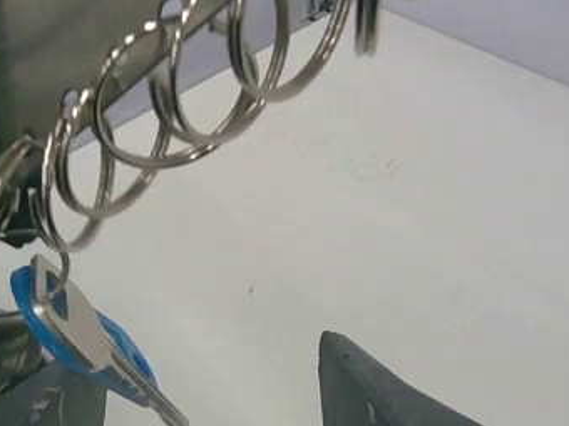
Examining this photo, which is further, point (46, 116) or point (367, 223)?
point (367, 223)

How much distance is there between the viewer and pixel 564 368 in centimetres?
49.3

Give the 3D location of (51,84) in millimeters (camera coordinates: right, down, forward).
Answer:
(-35, -19, 97)

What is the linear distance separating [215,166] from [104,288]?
0.186 m

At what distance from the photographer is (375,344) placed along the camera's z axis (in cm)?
51.5

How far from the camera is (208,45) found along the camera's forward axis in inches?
34.24

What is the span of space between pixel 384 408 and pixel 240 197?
0.555m

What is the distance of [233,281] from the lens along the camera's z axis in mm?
570

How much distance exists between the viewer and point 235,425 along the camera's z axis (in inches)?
18.41

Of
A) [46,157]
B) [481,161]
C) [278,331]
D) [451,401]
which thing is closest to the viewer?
[46,157]

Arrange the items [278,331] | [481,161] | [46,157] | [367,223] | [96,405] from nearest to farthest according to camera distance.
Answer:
1. [46,157]
2. [96,405]
3. [278,331]
4. [367,223]
5. [481,161]

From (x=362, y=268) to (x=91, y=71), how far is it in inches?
19.47

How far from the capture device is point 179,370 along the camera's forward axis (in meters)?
0.505

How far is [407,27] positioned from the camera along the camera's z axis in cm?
86.0

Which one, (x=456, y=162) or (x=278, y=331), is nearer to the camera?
(x=278, y=331)

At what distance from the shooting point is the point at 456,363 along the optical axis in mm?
500

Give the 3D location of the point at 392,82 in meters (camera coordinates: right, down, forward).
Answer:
(0.120, -0.147, 0.775)

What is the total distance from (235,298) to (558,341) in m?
0.255

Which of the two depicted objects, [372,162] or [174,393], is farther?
[372,162]

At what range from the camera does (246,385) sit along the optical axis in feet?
1.616

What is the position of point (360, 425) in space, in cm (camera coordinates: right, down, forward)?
(1.2, 3.5, 10.7)

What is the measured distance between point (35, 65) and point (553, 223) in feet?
1.876

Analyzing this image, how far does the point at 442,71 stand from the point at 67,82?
28.85 inches
